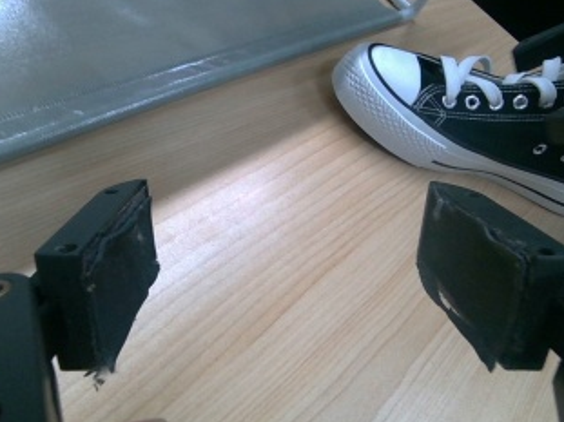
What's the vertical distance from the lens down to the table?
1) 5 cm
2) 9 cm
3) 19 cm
3) 19 cm
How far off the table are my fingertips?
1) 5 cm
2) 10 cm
2) 10 cm
